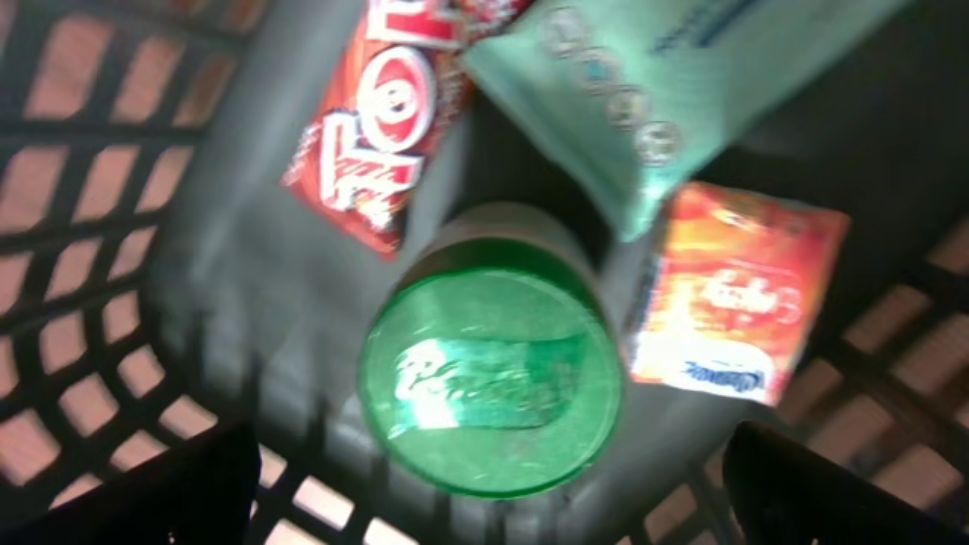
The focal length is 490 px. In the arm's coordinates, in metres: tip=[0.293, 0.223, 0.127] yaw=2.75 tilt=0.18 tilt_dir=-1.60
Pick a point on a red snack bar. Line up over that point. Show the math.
Red snack bar: pixel (398, 91)
Where the gripper would land: (491, 384)
Offset right in the picture ≈ -0.035 m
Offset up in the picture ≈ 0.071 m
Picture right, in the arm's axes = (cos(yaw), sin(yaw)) = (cos(2.75), sin(2.75)) = (-0.924, 0.382)
Picture up, in the arm's axes = (-sin(yaw), cos(yaw)) = (-0.382, -0.924)
Move = offset right × picture right + offset up × picture up = -0.035 × (-0.924, 0.382) + 0.071 × (-0.382, -0.924) = (0.005, -0.079) m
Goal = tip + move = (0.293, 0.223) + (0.005, -0.079) = (0.298, 0.144) m
Length of the move = √(0.005² + (-0.079)²) = 0.079 m
Lined up before the move (within 0.02 m)? 0.079 ≥ 0.02, so no
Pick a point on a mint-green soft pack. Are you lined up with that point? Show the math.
Mint-green soft pack: pixel (630, 82)
Where the gripper would land: (491, 384)
Offset right in the picture ≈ 0.039 m
Offset up in the picture ≈ 0.073 m
Picture right, in the arm's axes = (cos(yaw), sin(yaw)) = (cos(2.75), sin(2.75)) = (-0.924, 0.382)
Picture up, in the arm's axes = (-sin(yaw), cos(yaw)) = (-0.382, -0.924)
Move = offset right × picture right + offset up × picture up = 0.039 × (-0.924, 0.382) + 0.073 × (-0.382, -0.924) = (-0.064, -0.053) m
Goal = tip + move = (0.293, 0.223) + (-0.064, -0.053) = (0.229, 0.170) m
Length of the move = √((-0.064)² + (-0.053)²) = 0.083 m
Lined up (within 0.02 m)? 0.083 ≥ 0.02, so no
